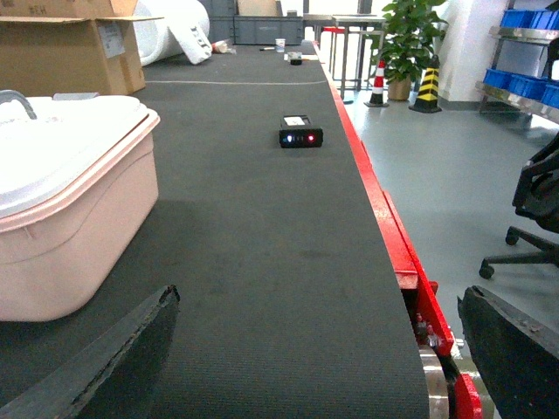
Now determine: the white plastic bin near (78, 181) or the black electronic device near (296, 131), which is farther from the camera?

The black electronic device is further away.

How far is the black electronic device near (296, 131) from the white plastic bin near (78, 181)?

Roughly 56.0 cm.

